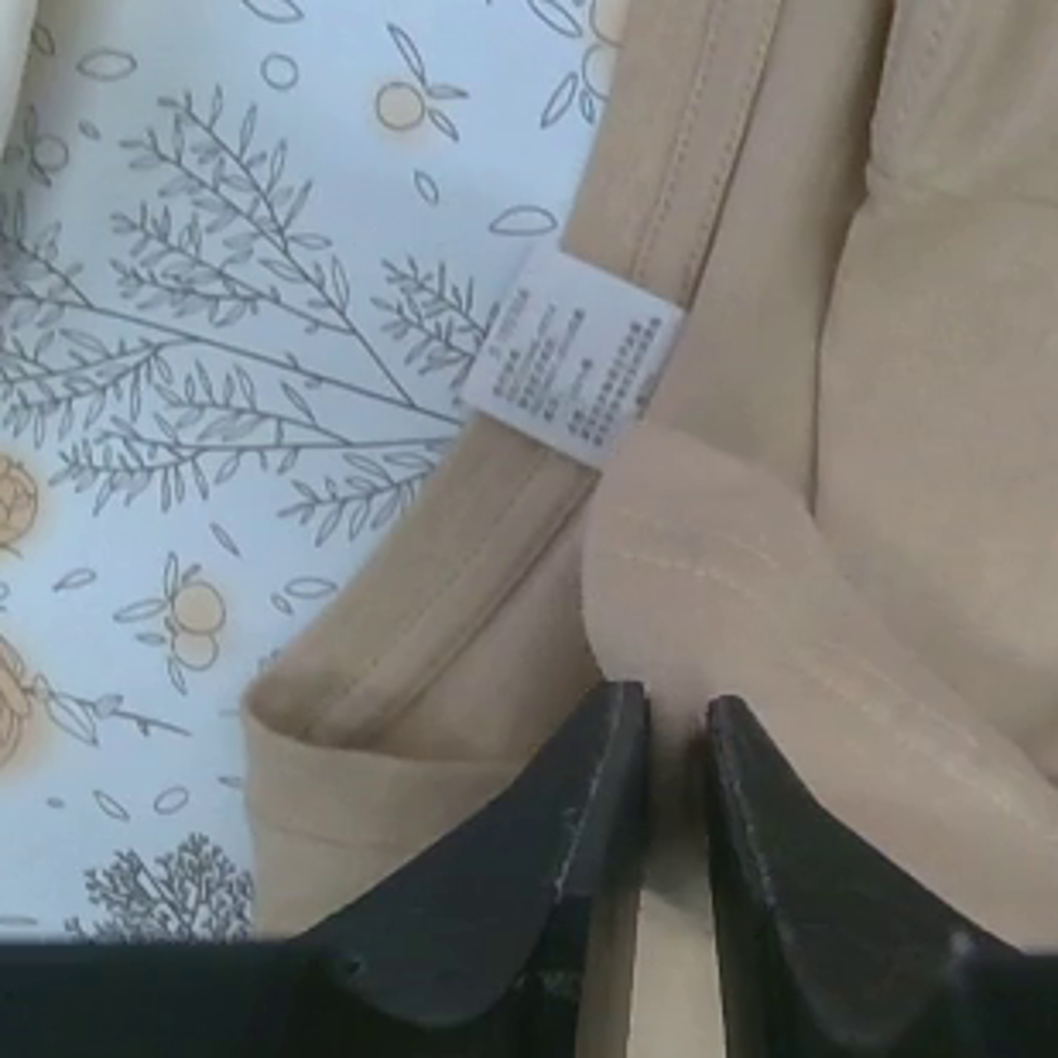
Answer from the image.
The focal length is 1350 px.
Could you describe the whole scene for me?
A beige stitched garment lies loosely on a pale surface decorated with line-drawn leafy branches and peach-coloured round shapes. A small white tag with rows of printed text is attached along one of its edges. Two dark gripper fingers reach in from the bottom, with fabric visible between them.

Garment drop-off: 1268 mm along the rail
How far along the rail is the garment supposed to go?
It should go 1268 mm along the rail.

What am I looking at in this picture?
A dark two-fingered gripper is over a beige piece of clothing with a white printed tag, on a pale fabric with a plant pattern.

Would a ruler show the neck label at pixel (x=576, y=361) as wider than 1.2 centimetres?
Yes

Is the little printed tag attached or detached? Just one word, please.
Attached

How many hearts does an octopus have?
Three hearts

